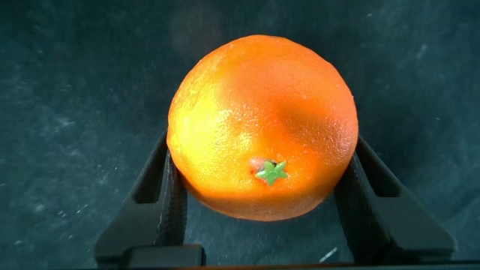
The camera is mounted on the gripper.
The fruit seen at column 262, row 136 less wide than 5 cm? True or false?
false
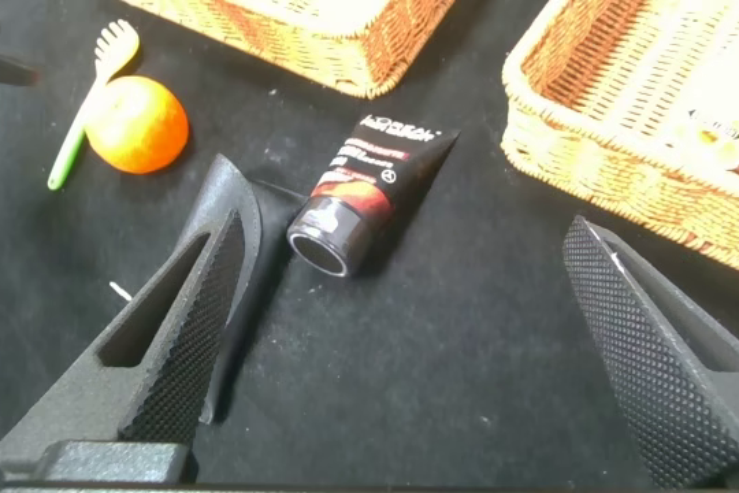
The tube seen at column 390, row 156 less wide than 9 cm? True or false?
true
